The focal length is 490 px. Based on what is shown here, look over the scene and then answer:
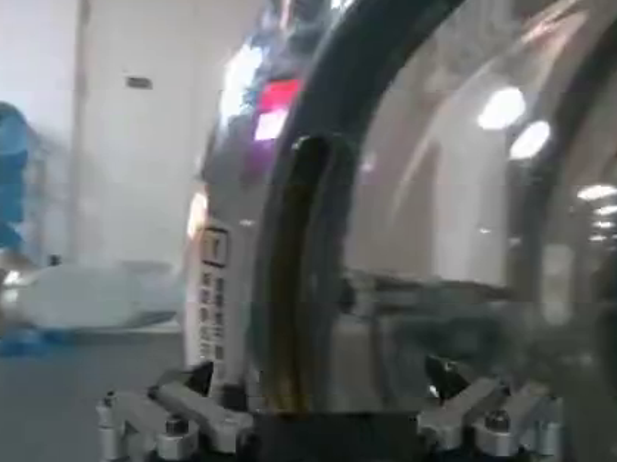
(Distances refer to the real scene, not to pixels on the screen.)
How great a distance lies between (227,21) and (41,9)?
111.3 cm

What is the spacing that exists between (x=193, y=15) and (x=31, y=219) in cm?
163.3

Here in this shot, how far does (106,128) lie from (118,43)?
540 millimetres

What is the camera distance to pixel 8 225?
8.422 feet

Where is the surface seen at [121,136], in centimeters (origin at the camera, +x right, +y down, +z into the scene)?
(-116.9, -59.0, 304.9)

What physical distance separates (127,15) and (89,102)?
0.602 metres

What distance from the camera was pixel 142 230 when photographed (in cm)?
305.6

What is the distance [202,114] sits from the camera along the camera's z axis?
318.6 centimetres

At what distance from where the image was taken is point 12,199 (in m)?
2.588

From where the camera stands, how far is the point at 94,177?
2.994 m

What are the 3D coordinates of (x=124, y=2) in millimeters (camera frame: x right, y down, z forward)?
(-1152, -1426, 3077)

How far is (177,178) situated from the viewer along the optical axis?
3.129m

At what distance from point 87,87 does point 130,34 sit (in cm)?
43.1

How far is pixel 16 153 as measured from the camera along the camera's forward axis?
2.614 m

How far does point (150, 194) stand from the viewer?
3080mm

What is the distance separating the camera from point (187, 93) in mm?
3168

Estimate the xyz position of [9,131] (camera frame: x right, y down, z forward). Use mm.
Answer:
(-1606, -532, 2599)
